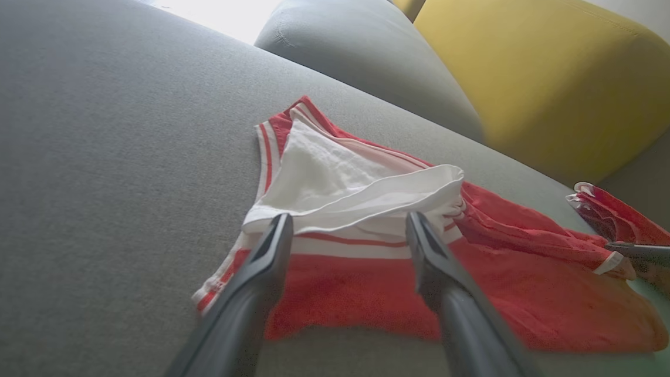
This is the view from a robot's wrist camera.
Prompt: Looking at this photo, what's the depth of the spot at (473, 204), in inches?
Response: approximately 10.5 in

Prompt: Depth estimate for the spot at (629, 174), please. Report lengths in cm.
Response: approximately 64.9 cm

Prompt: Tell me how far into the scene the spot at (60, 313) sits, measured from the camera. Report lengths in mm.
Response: approximately 116 mm

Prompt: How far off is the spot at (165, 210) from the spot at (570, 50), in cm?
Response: approximately 80.9 cm

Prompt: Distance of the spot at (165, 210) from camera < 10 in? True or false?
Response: true

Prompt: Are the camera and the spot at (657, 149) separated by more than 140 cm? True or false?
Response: false

